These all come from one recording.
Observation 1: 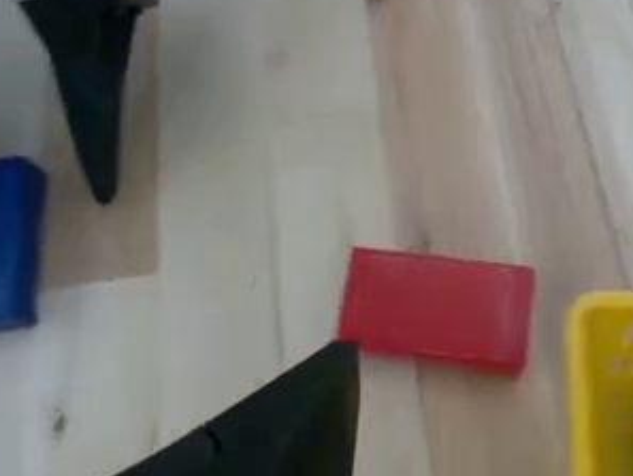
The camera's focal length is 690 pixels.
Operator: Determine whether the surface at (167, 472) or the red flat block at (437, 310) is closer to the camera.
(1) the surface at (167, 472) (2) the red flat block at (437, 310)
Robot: (1) the surface at (167, 472)
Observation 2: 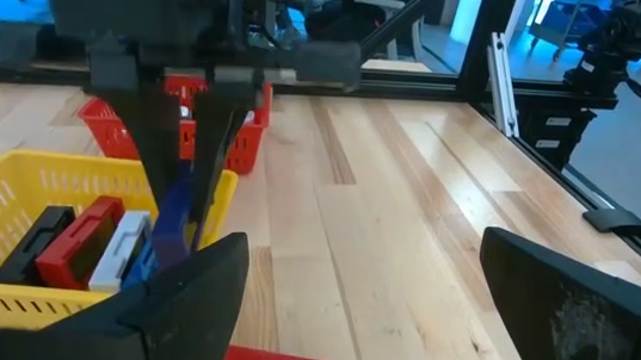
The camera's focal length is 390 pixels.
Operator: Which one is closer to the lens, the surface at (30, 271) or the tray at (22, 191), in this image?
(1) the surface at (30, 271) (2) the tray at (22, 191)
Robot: (1) the surface at (30, 271)
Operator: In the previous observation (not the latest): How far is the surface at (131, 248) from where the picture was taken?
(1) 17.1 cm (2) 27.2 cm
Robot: (2) 27.2 cm
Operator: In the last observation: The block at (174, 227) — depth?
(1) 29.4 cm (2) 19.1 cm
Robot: (2) 19.1 cm
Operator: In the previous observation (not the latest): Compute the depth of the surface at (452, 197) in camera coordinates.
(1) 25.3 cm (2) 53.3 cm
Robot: (1) 25.3 cm
